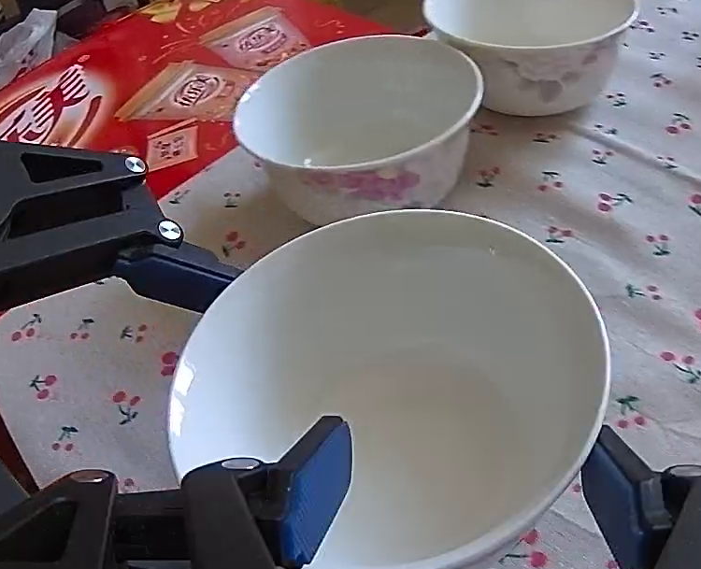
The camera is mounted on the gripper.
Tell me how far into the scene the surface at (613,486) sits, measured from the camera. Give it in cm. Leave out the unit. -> 11.5
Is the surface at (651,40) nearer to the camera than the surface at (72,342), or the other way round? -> surface at (72,342)
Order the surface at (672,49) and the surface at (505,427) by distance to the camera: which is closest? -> surface at (505,427)
